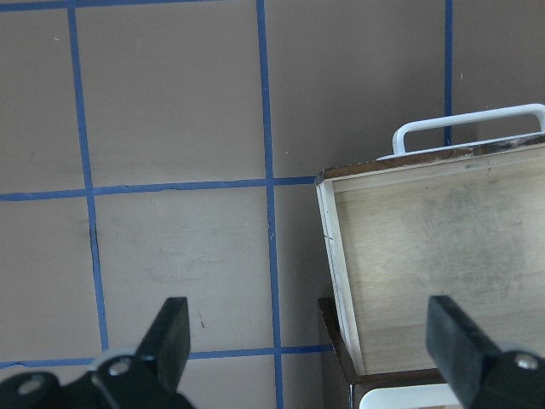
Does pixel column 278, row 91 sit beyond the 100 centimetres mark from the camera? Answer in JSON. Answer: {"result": false}
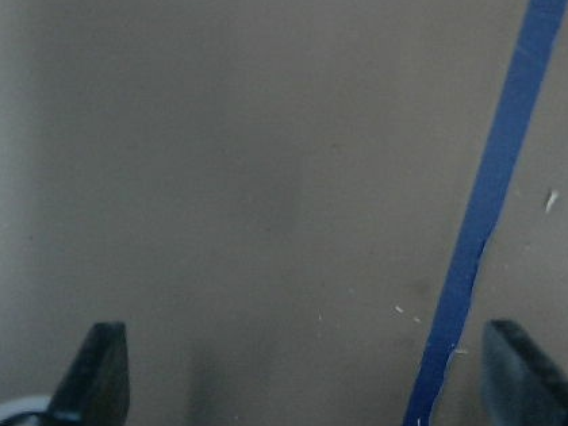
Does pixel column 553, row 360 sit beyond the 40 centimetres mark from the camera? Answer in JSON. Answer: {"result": false}
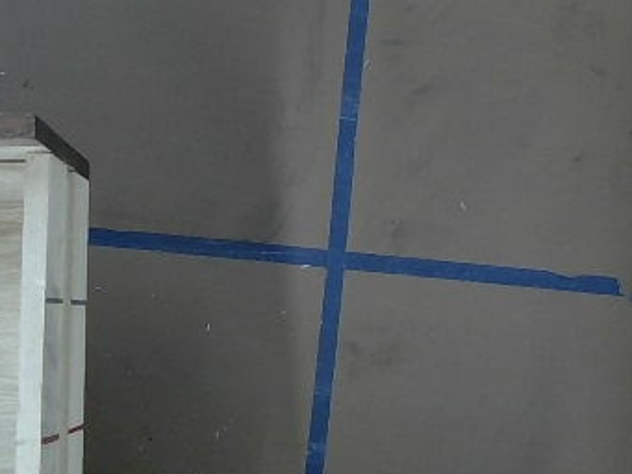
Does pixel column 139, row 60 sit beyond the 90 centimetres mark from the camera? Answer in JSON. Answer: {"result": false}
